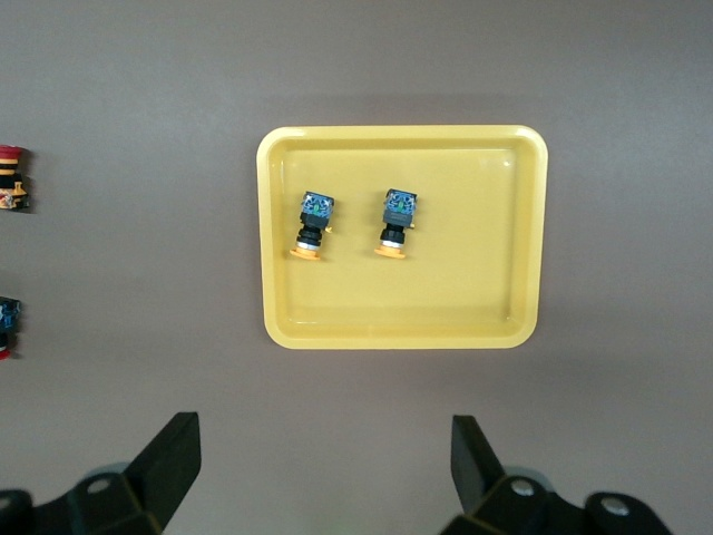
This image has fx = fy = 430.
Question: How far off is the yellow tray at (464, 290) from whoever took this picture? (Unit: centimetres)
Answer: Roughly 54.7 centimetres from the viewpoint.

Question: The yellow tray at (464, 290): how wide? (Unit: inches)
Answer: I'd estimate 13.0 inches.

